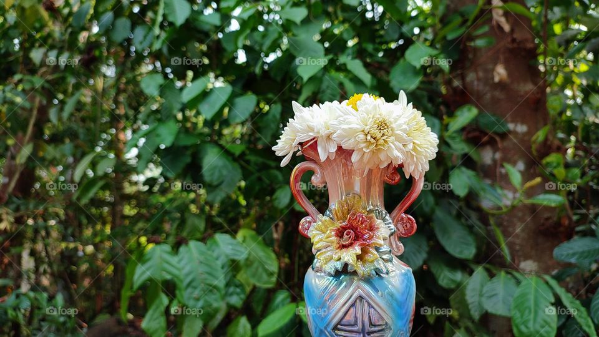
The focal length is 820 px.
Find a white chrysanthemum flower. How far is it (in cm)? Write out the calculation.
Pixel: (418, 140)
Endpoints: (402, 90), (422, 175)
Size in the image = √((422 - 402)² + (175 - 90)²) = 87 px
Physical size ≈ 8.8 cm
Depth = focal length × physical size / size in the image = 820 × 8.8 / 87 = 82.9 cm
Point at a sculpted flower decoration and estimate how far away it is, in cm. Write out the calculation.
Pixel: (349, 238)
Endpoints: (340, 270), (356, 195)
Size in the image = √((356 - 340)² + (270 - 195)²) = 77 px
Physical size ≈ 7.6 cm
Depth = focal length × physical size / size in the image = 820 × 7.6 / 77 = 80.9 cm
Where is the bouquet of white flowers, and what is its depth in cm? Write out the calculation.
Pixel: (364, 132)
Endpoints: (286, 126), (437, 140)
Size in the image = √((437 - 286)² + (140 - 126)²) = 152 px
Physical size ≈ 15.1 cm
Depth = focal length × physical size / size in the image = 820 × 15.1 / 152 = 81.5 cm
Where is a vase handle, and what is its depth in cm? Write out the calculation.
Pixel: (301, 195)
Endpoints: (306, 161), (306, 237)
Size in the image = 237 - 161 = 76 px
Physical size ≈ 7.9 cm
Depth = focal length × physical size / size in the image = 820 × 7.9 / 76 = 85.2 cm
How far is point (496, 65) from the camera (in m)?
1.271
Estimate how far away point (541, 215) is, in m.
1.259
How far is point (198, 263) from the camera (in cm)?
103.9
